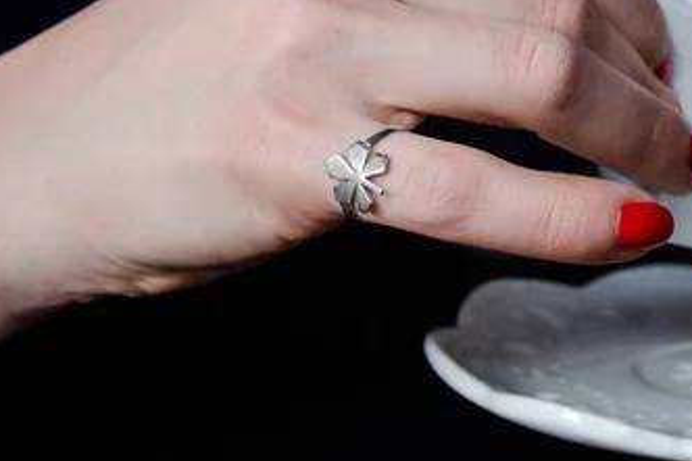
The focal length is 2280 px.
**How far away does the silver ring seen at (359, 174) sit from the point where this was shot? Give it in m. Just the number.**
0.448

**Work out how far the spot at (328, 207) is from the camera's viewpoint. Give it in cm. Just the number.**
45.3

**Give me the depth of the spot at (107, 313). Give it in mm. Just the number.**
613

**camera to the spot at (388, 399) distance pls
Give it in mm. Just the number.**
652

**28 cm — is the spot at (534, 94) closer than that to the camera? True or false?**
false

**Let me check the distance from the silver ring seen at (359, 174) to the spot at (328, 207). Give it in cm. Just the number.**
1.0

